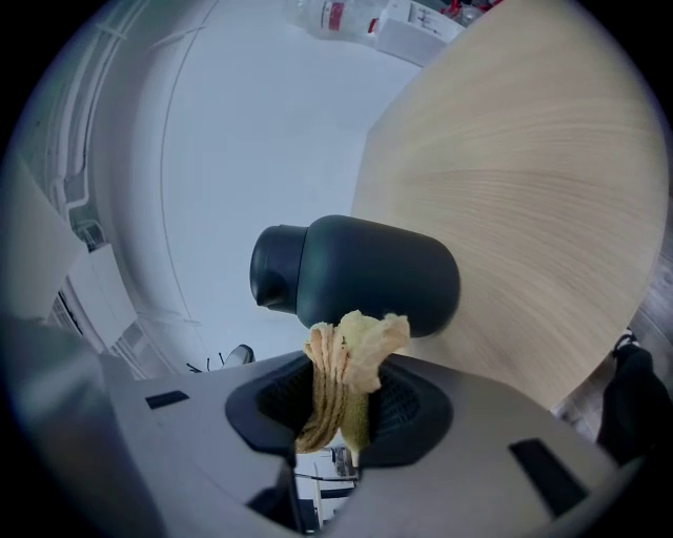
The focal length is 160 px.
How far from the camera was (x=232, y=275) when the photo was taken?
1.132 meters

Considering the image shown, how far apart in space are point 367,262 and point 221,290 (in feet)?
4.854

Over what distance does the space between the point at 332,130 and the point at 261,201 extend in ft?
1.968

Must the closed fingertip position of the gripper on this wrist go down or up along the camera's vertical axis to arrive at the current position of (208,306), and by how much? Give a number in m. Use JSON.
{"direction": "down", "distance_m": 0.290}

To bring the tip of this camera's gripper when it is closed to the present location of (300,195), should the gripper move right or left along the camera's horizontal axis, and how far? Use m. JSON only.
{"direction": "left", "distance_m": 0.224}

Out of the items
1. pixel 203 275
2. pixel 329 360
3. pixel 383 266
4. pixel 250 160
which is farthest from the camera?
pixel 203 275

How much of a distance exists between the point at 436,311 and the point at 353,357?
4.63 inches

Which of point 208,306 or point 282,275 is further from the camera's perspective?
point 208,306

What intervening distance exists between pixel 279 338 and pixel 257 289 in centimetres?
160.0

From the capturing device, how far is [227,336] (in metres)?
1.469

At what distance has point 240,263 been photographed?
1086mm

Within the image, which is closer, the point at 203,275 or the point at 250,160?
the point at 250,160

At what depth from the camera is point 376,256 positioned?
0.144m

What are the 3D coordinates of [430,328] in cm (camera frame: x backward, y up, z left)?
(-16.3, -6.6, -10.5)

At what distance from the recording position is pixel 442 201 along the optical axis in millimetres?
205

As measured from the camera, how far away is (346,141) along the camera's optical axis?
77.4cm

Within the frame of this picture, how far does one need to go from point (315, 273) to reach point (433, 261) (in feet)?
0.398

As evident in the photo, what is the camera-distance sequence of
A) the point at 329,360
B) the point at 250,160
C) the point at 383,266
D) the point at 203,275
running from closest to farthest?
the point at 329,360
the point at 383,266
the point at 250,160
the point at 203,275

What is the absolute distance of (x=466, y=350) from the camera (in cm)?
13.3

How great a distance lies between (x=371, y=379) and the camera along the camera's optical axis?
0.081 metres

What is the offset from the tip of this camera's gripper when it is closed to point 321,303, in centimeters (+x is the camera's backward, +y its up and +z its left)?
(-3.8, 2.3, 0.9)

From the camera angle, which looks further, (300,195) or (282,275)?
(300,195)

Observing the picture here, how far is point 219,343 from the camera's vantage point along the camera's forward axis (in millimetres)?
1521

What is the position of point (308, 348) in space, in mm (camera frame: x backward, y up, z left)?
(-93, -49, 19)

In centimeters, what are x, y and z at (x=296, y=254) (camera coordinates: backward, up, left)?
(-15.1, 1.5, 4.1)

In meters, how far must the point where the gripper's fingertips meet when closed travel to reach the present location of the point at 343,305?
0.045

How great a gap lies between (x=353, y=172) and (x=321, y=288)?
0.936m
